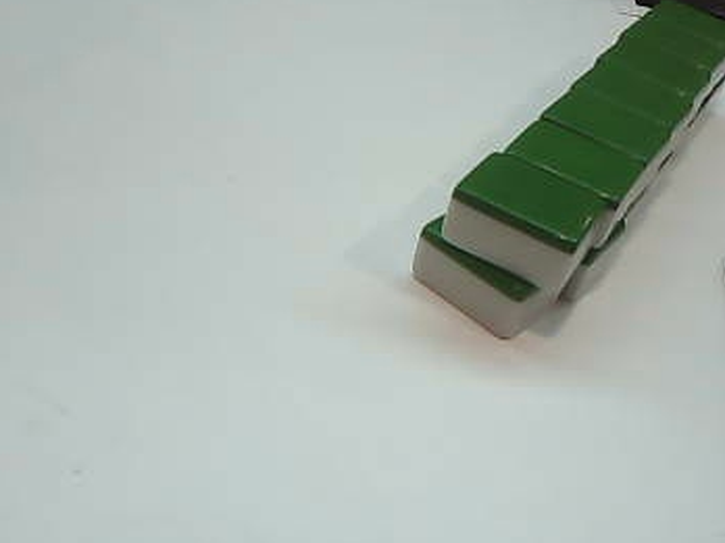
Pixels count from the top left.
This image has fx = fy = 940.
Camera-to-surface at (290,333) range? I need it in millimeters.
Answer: 296 mm
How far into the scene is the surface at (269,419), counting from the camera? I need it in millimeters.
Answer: 268 mm
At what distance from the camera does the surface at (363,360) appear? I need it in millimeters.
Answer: 292 mm
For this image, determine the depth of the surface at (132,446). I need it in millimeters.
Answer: 253 mm
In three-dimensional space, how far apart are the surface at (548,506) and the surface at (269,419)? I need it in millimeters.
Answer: 81 mm
